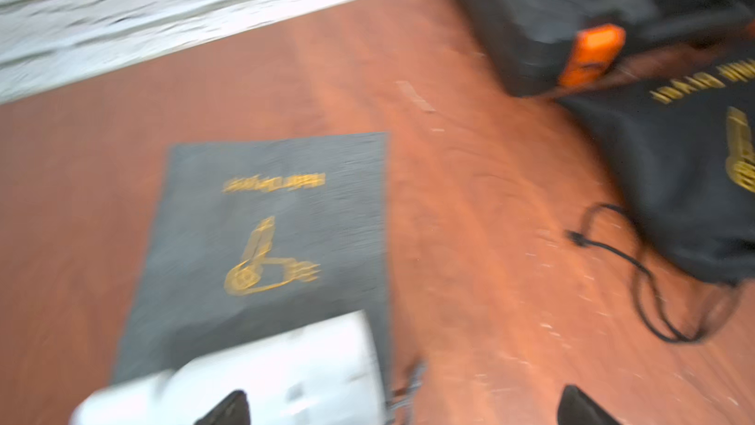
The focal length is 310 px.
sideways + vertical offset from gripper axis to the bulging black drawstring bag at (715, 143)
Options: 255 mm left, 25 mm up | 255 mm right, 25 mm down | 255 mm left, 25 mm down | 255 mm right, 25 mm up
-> 255 mm right, 25 mm up
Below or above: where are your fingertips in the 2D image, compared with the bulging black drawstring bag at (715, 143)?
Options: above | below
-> below
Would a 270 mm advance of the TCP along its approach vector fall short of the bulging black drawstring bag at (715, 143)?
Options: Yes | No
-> No
